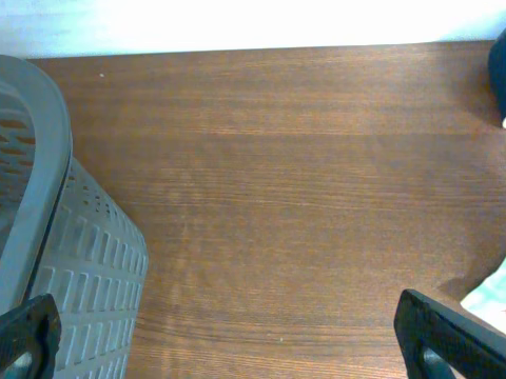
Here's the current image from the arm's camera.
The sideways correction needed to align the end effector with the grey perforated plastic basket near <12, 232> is 0.11 m left.
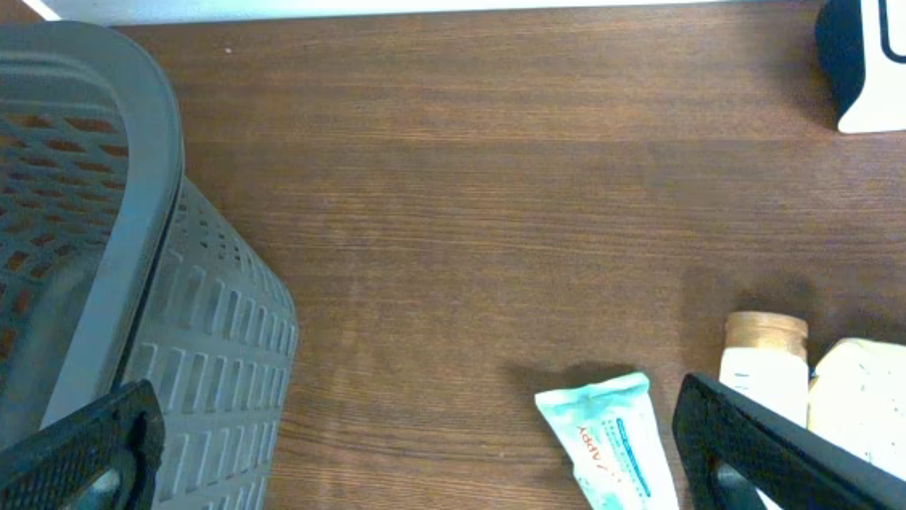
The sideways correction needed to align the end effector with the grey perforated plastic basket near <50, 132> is 0.19 m left.
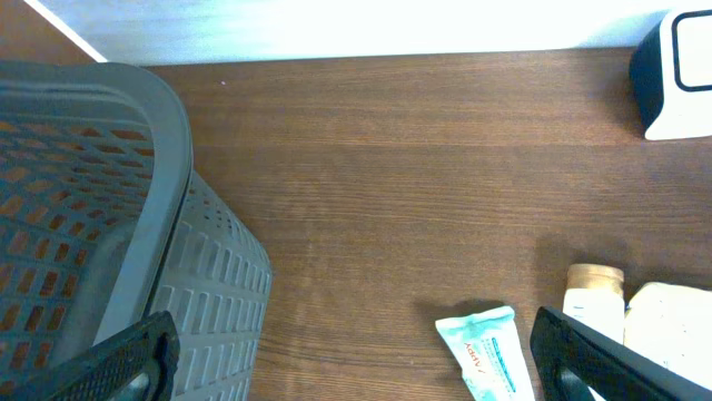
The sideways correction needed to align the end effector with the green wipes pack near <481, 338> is 0.12 m right.
